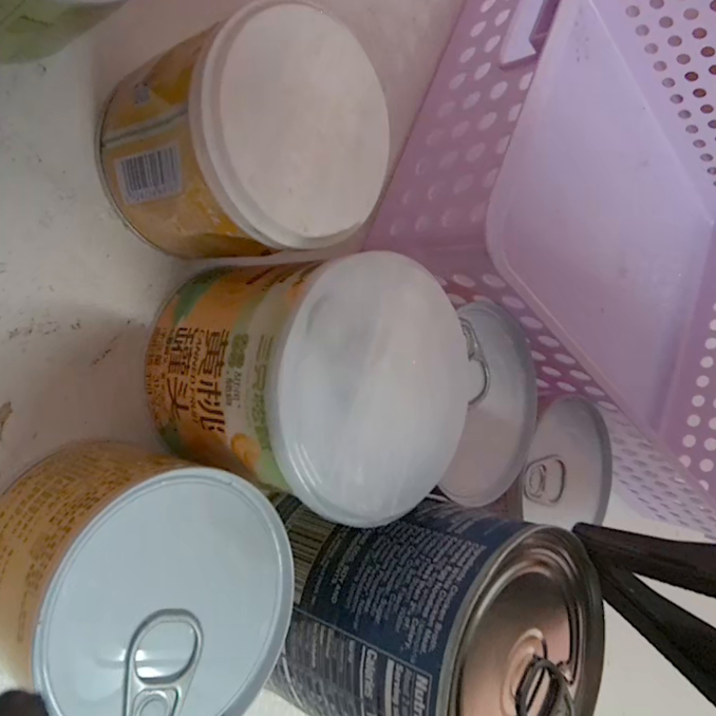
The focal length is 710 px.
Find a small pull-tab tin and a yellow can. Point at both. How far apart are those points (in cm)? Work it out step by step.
Small pull-tab tin: at (153, 680), depth ≈ 18.7 cm
Yellow can: at (132, 552), depth ≈ 18.2 cm
Offset in the image plane ≈ 3.3 cm
Depth offset = 18.7 - 18.2 = 0.5 cm
Distance = √(offset in the image plane² + depth offset²) = √(3.3² + 0.5²) = 3.3 cm
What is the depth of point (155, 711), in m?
0.19
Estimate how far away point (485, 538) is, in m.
0.22
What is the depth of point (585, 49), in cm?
43.5
